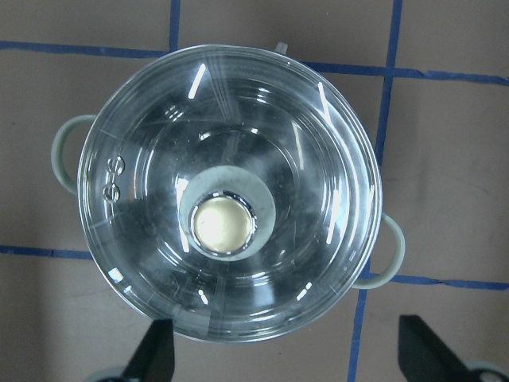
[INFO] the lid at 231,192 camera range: 24 cm
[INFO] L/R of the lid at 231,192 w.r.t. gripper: Left
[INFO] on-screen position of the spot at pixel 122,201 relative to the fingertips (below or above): Above
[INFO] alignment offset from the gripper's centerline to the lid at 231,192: Left: 3 cm / up: 5 cm
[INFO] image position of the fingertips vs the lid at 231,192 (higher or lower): Lower
